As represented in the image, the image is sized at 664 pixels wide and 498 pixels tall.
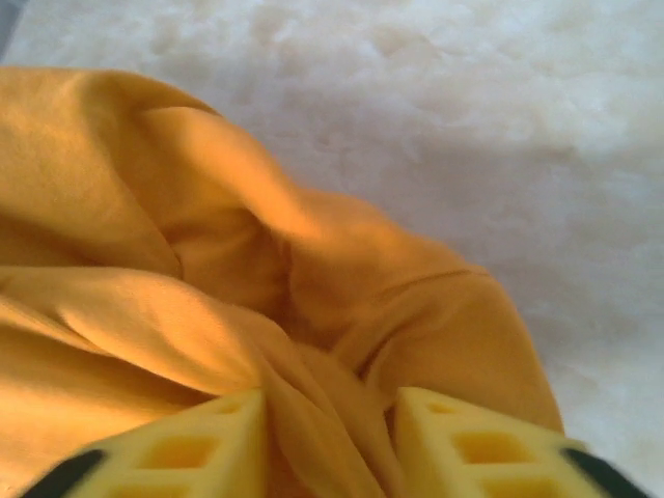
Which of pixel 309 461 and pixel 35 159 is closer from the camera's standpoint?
pixel 309 461

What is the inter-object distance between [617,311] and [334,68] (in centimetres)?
24.4

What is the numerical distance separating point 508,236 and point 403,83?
0.428ft

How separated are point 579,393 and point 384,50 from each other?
250 mm

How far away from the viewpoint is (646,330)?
0.185 metres

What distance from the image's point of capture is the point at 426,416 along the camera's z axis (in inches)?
3.07

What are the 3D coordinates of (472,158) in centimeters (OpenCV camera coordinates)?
(8.4, -5.7, 24.3)

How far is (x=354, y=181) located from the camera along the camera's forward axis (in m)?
0.274

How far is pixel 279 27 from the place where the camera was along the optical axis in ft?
1.145

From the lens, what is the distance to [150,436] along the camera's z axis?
70 millimetres

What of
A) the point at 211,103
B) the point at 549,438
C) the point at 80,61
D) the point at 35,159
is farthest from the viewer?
the point at 80,61

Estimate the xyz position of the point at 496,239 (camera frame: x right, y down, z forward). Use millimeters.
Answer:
(90, -8, 224)

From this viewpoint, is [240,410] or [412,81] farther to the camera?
[412,81]

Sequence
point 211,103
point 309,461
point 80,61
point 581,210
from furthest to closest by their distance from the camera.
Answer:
1. point 80,61
2. point 211,103
3. point 581,210
4. point 309,461

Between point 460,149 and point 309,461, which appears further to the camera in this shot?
point 460,149

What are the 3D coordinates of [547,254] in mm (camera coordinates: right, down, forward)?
(112, 1, 211)

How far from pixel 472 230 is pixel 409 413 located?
16.7 cm

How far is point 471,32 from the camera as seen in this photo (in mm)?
268

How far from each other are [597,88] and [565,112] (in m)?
0.020

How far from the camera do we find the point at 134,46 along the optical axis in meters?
0.440

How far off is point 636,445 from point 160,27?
1.700ft

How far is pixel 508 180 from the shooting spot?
23.0 centimetres

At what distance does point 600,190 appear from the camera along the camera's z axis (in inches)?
8.24
